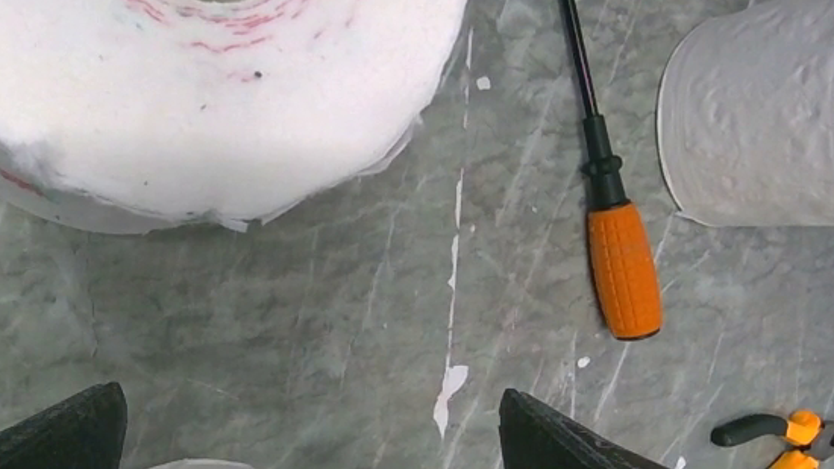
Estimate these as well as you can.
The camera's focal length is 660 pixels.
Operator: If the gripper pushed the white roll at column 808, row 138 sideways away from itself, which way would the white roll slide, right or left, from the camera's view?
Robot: Right
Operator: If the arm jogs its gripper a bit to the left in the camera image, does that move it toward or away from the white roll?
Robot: Away from
